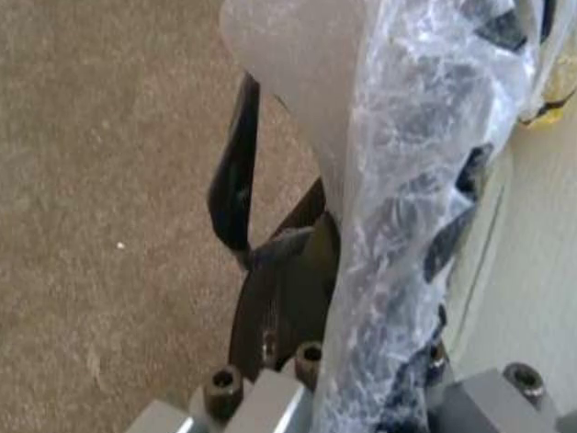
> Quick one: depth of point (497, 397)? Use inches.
Somewhere near 3.4 inches.
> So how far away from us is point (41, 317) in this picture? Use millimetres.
I'd say 345 millimetres.
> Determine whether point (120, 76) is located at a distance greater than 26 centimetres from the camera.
Yes
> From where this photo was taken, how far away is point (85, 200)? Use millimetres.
Roughly 390 millimetres from the viewpoint.
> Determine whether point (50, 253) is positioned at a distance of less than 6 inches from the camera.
No
